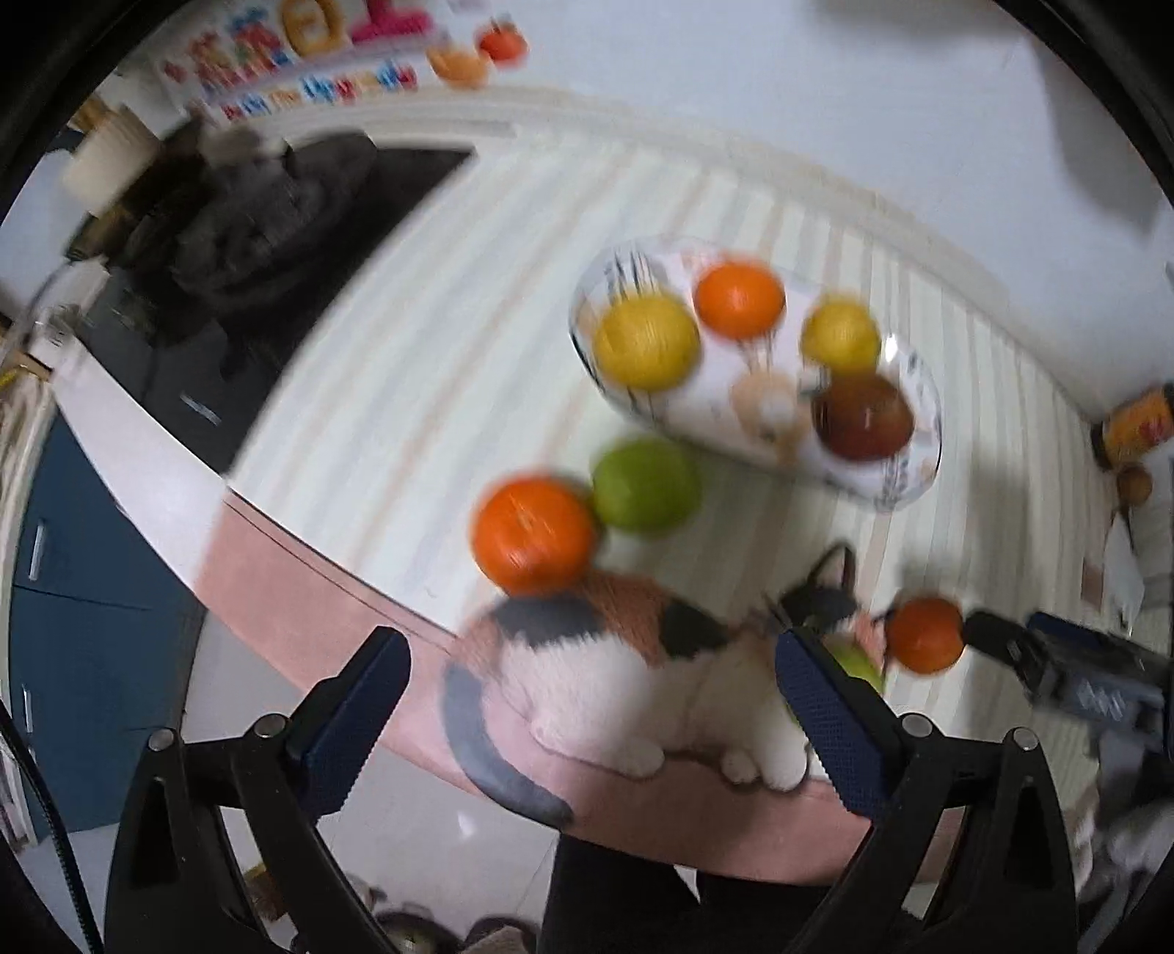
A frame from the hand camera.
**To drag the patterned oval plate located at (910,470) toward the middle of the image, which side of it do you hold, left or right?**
Left.

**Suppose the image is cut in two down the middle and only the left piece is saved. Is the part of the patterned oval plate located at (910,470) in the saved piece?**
No.

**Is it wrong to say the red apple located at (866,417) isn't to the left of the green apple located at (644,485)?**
No.

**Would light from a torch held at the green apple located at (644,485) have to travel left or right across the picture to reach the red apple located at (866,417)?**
Right.

